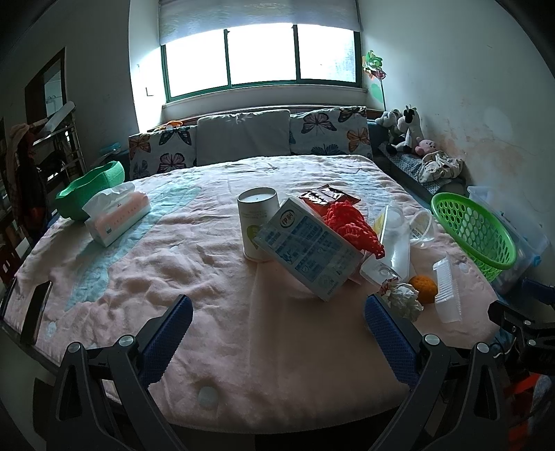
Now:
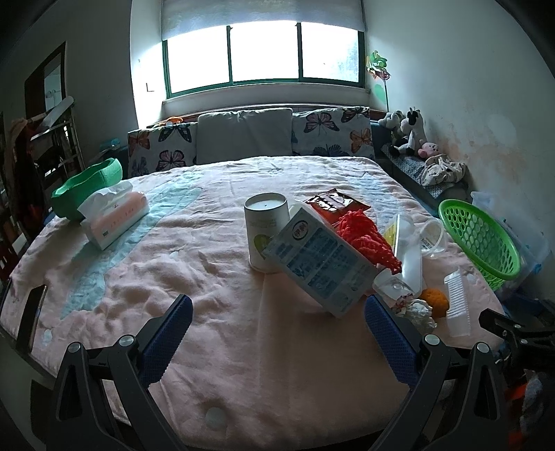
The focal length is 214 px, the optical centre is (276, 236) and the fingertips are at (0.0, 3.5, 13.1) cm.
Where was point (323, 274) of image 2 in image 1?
[309, 259]
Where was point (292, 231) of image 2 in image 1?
[280, 220]
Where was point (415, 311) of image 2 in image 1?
[400, 293]
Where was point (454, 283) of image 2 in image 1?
[442, 270]
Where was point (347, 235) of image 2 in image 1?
[333, 223]
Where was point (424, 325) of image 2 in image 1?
[410, 308]
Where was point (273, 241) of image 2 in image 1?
[262, 229]
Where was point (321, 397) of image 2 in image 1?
[310, 377]
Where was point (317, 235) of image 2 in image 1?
[304, 223]
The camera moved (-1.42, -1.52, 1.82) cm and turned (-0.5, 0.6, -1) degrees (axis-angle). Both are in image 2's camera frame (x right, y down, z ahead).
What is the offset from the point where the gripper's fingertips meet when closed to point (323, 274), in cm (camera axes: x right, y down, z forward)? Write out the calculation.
Same point in image 1: (309, 259)
Lens distortion: small
With the camera's turn undone = (309, 259) rotated by (0.5, -0.6, 1) degrees = (306, 258)
Parallax in x = 306 - 323 = -17 px
Pixels from centre = 306 - 276 = 30 px
Depth = (focal length × move right - pixels from centre × move ahead) / parallax = (214 × (-1.42) - 30 × 1.82) / (-17) = (-303.88 - 54.6) / (-17) = -358.48 / (-17) = 21.1 cm
Right of the camera ≈ 4.7 cm
Down from the camera ≈ 3.9 cm
From the fingertips = (right, down, depth) - fingertips = (4.7, 3.9, 21.1) - (0.0, 3.5, 13.1) = (4.7, 0.4, 8.0) cm
Between the fingers? no
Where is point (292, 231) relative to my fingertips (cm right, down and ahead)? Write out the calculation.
Same point in image 1: (280, 220)
Lens distortion: small
With the camera's turn undone = (280, 220) rotated by (0.5, -0.6, 1) degrees = (278, 218)
Parallax in x = 278 - 292 = -14 px
Pixels from centre = 278 - 276 = 2 px
Depth = (focal length × move right - pixels from centre × move ahead) / parallax = (214 × (-1.42) - 2 × 1.82) / (-14) = (-303.88 - 3.64) / (-14) = -307.52 / (-14) = 22.0 cm
Right of the camera = (x - centre x) × depth / focal length = (292 - 276) × 22.0 / 214 = 1.6 cm
Down from the camera = (y - centre y) × depth / focal length = (231 - 236) × 22.0 / 214 = -0.5 cm
From the fingertips = (right, down, depth) - fingertips = (1.6, -0.5, 22.0) - (0.0, 3.5, 13.1) = (1.6, -4.0, 8.9) cm
Between the fingers? no
